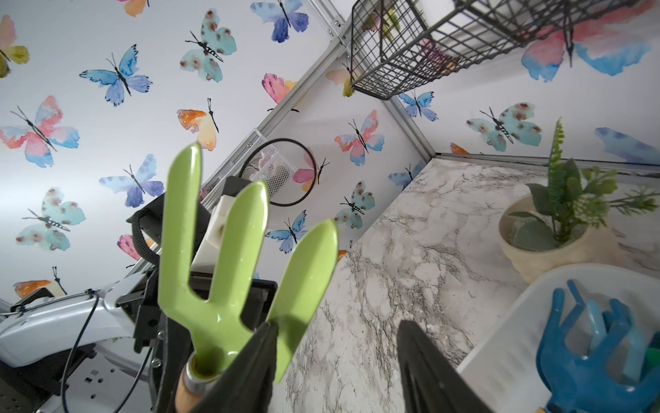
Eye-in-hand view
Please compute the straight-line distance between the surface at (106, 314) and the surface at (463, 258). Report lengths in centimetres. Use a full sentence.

The surface at (106, 314) and the surface at (463, 258) sit about 48.2 centimetres from each other.

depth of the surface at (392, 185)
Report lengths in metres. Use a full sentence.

The surface at (392, 185) is at a depth of 0.734 metres.

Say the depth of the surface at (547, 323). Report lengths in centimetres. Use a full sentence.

The camera is separated from the surface at (547, 323) by 24.2 centimetres.

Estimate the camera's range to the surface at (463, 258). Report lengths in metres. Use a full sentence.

Looking through the camera, the surface at (463, 258) is about 0.395 metres away.

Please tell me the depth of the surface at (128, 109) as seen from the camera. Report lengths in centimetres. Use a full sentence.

The estimated depth of the surface at (128, 109) from the camera is 53.6 centimetres.

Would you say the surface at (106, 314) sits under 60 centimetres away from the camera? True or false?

True

